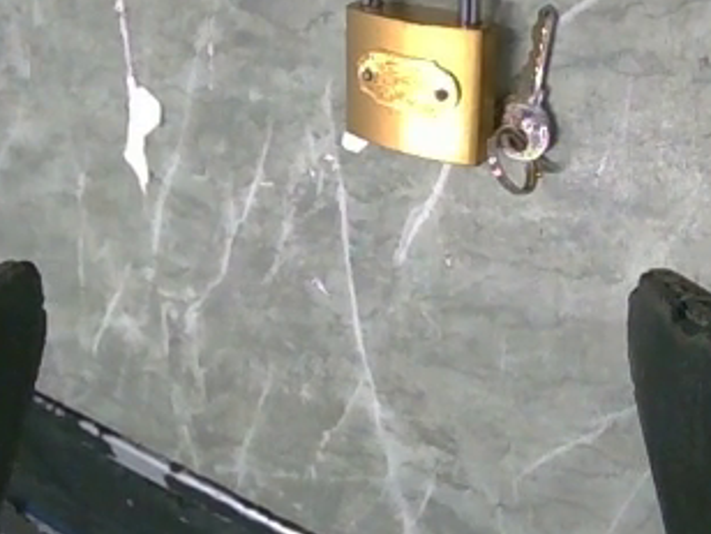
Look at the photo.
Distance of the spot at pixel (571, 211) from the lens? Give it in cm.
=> approximately 22.0 centimetres
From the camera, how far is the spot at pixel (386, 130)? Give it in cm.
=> approximately 22.7 centimetres
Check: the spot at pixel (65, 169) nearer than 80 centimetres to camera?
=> yes
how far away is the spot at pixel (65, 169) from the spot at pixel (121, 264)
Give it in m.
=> approximately 0.037 metres
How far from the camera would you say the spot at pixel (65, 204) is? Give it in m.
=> approximately 0.343 metres
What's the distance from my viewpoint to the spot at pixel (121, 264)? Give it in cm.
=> approximately 33.5 centimetres
